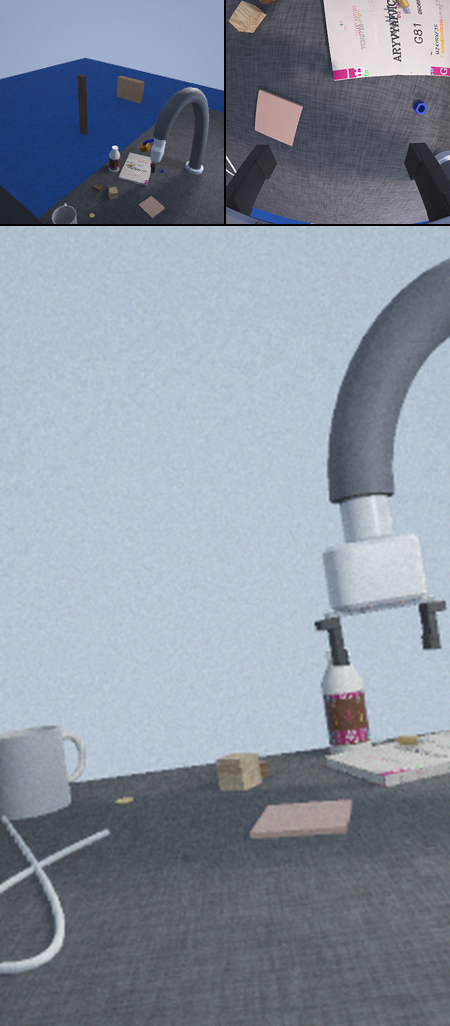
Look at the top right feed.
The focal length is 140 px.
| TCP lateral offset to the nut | right by 12.7 centimeters |
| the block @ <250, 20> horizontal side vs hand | left |
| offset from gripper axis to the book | right by 6.6 centimeters and up by 8.5 centimeters |
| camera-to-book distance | 14.4 centimeters |
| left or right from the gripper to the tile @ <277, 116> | left |
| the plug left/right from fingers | right by 7.7 centimeters |
